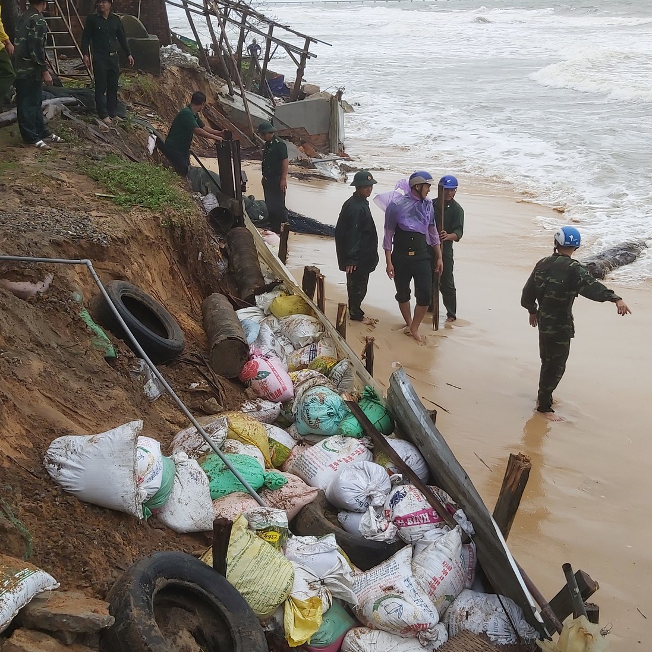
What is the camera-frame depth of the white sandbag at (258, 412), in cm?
570.7
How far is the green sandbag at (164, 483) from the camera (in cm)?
408.6
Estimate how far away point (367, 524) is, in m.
4.49
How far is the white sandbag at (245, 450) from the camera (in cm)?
483.2
